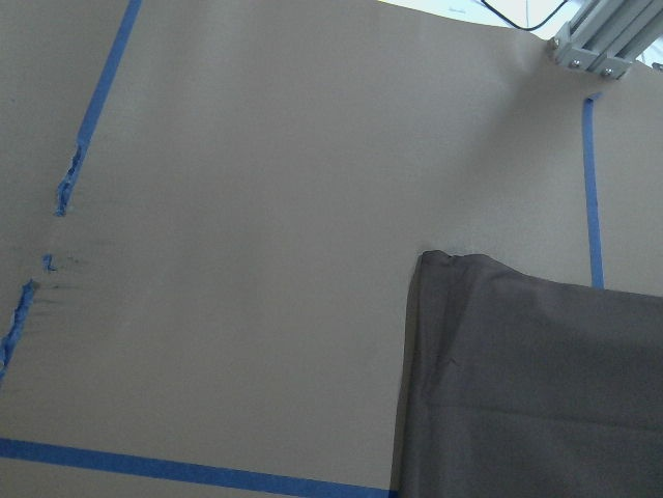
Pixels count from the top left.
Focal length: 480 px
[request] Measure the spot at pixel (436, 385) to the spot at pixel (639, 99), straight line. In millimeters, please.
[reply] Looks like 341 mm.
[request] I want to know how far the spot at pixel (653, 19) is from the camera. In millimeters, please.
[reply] That's 386 mm.
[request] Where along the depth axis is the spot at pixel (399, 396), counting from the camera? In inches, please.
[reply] About 12.6 in.
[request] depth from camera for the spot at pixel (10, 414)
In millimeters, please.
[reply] It's roughly 280 mm from the lens.
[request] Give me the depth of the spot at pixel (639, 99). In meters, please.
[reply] Roughly 0.448 m from the viewpoint.
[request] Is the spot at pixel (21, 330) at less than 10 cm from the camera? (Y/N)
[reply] N.
